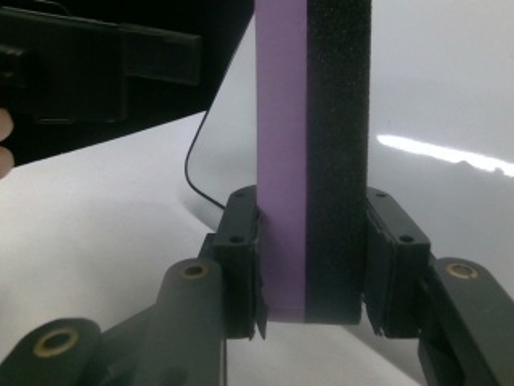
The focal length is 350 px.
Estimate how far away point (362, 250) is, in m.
0.079
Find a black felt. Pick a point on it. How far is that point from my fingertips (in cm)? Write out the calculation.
Where the fingertips would meet: at (305, 213), depth ≈ 11.2 cm
Black felt: at (338, 37), depth ≈ 7.1 cm
Ahead = object depth − fingertip depth = 7.1 − 11.2 = -4.1 cm
Right of the fingertips ≈ 0.3 cm
Down from the fingertips ≈ -3.8 cm
Total distance = √(ahead² + right² + down²) = √((-4.1)² + 0.3² + (-3.8)²) = 5.6 cm
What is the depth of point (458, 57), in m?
0.196
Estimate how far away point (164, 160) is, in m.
0.428
